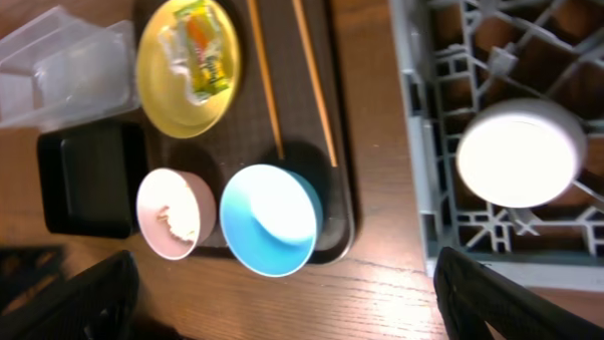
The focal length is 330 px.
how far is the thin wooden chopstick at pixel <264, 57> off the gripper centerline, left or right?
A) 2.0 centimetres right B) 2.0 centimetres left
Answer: B
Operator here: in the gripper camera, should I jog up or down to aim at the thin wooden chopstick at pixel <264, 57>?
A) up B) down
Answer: A
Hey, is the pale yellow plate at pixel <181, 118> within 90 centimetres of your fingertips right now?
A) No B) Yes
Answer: B
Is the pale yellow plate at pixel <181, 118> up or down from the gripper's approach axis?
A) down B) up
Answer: A
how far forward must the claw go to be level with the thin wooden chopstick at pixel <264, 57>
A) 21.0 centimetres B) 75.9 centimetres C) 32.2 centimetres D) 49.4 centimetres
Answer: C
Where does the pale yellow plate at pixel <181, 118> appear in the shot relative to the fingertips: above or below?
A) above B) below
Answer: A
